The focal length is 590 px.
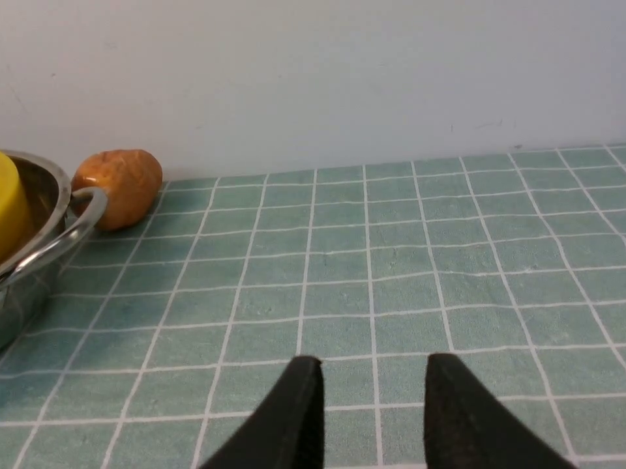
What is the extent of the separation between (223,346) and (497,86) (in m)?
0.337

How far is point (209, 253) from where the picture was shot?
47.2cm

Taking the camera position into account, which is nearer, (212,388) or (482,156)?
(212,388)

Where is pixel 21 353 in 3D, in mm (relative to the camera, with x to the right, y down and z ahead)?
(-185, 76, 392)

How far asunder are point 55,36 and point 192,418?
0.362 m

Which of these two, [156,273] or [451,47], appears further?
[451,47]

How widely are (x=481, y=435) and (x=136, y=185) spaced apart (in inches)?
18.00

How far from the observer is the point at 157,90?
543 mm

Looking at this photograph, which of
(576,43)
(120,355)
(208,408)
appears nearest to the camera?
(208,408)

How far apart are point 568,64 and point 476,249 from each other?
20.8 centimetres

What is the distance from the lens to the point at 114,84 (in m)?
0.543

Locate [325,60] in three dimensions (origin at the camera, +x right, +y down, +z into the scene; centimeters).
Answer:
(1.1, -15.2, 52.0)

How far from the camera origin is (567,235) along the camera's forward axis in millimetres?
432

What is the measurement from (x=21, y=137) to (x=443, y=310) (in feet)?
1.418

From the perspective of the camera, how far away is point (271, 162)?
582 millimetres

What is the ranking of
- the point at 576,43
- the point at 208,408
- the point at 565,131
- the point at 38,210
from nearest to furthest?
the point at 208,408 → the point at 38,210 → the point at 576,43 → the point at 565,131

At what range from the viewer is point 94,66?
0.533 m

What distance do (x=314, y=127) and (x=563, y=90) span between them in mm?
229

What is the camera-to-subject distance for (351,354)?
1.163ft

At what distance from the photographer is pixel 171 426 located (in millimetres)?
325

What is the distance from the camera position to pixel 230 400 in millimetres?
336

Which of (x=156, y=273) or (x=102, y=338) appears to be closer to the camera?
(x=102, y=338)

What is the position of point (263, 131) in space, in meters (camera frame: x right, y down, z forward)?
(-0.047, -0.097, 0.563)
